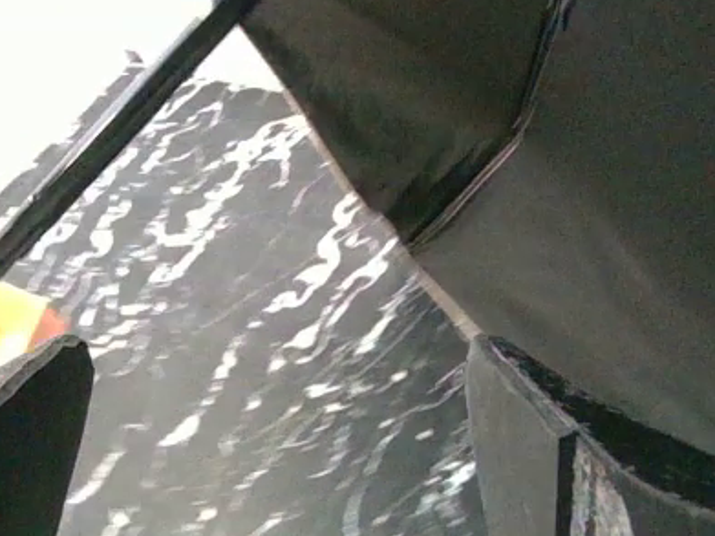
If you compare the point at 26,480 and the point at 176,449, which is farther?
the point at 176,449

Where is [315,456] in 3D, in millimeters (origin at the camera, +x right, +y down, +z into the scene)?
(-28, 121, 513)

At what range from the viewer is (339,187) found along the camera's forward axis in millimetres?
683

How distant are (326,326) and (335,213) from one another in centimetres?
12.0

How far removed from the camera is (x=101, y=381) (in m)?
0.596

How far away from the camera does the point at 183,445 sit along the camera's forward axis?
0.541 metres

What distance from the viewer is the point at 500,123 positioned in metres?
0.522

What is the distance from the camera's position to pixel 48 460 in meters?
0.124

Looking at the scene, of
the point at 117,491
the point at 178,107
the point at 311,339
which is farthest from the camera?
the point at 178,107

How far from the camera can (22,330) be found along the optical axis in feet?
1.967

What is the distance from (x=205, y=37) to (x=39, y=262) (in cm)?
55.6

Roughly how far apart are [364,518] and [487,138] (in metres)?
0.256

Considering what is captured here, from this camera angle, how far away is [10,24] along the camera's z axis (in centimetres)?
81.1

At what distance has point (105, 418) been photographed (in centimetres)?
57.2

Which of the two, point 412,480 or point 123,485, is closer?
point 412,480

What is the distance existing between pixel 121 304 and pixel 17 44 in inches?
14.31

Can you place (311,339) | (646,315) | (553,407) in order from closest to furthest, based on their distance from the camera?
(553,407) < (646,315) < (311,339)

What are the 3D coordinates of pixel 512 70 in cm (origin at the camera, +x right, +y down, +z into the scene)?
(9.2, -11.8, 47.7)

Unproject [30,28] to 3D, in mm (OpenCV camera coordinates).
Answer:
(-354, -259, 832)

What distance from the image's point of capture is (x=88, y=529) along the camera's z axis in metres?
0.513

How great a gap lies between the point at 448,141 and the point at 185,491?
0.957 ft

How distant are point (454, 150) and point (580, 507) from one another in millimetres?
469

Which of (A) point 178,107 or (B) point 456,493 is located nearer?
(B) point 456,493
